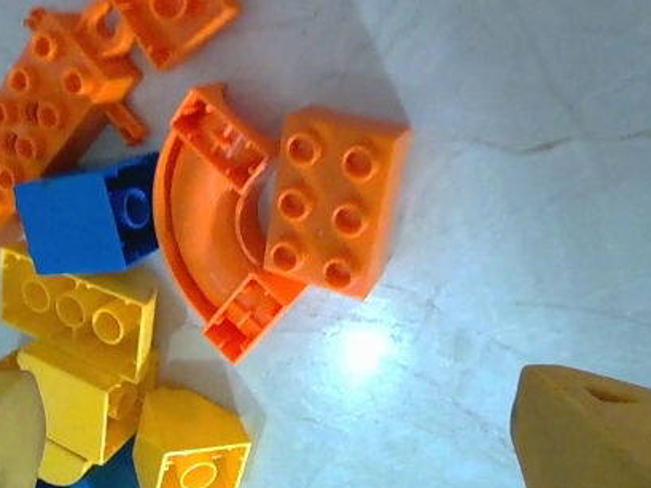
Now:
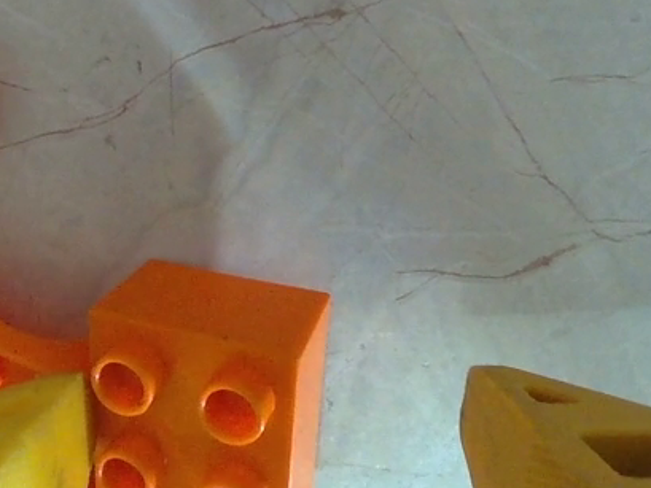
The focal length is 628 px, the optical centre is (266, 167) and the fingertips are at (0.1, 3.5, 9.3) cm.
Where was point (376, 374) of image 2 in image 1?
[432, 203]
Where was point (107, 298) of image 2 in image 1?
[293, 112]
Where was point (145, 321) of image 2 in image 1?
[315, 120]
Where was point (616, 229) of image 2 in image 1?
[600, 132]
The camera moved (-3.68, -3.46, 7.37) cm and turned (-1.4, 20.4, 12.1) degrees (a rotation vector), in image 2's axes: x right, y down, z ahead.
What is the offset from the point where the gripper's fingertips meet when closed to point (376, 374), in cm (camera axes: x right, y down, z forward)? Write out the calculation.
Match in image 1: (432, 203)
Lens distortion: small
Corrected for the turn = (432, 203) rotated by (1.4, -20.4, -12.1) degrees = (208, 176)
Shift in y = 176 − 374 = -198 px
Pixels from centre = 176 − 167 = 9 px
Depth = (focal length × move down − pixels from centre × move ahead) ÷ shift = (628 × (-3.46) − 9 × 7.37) ÷ (-198) = (-2172.88 − 66.33) ÷ (-198) = -2239.21 ÷ (-198) = 11.3 cm
Right of the camera = (x − centre x) × depth ÷ focal length = (376 − 266) × 11.3 ÷ 628 = 2.0 cm
Down from the camera = (y − centre y) × depth ÷ focal length = (374 − 167) × 11.3 ÷ 628 = 3.7 cm
Offset = (right, down, depth) − fingertips = (2.0, 3.7, 11.3) − (0.1, 3.5, 9.3) = (1.9, 0.2, 2.0) cm
Between the fingers? no
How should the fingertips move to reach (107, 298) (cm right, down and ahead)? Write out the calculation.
Match in image 1: (293, 112)
Lens distortion: small
Corrected for the turn = (293, 112) rotated by (1.4, -20.4, -12.1) degrees = (49, 113)
Shift in y = 113 − 298 = -185 px
Pixels from centre = 113 − 167 = -54 px
Depth = (focal length × move down − pixels from centre × move ahead) ÷ shift = (628 × (-3.46) − (-54) × 7.37) ÷ (-185) = (-2172.88 − (-397.98)) ÷ (-185) = -1774.9 ÷ (-185) = 9.6 cm
Right of the camera = (x − centre x) × depth ÷ focal length = (107 − 266) × 9.6 ÷ 628 = -2.4 cm
Down from the camera = (y − centre y) × depth ÷ focal length = (298 − 167) × 9.6 ÷ 628 = 2.0 cm
Offset = (right, down, depth) − fingertips = (-2.4, 2.0, 9.6) − (0.1, 3.5, 9.3) = (-2.5, -1.5, 0.3) cm
Between the fingers? maybe
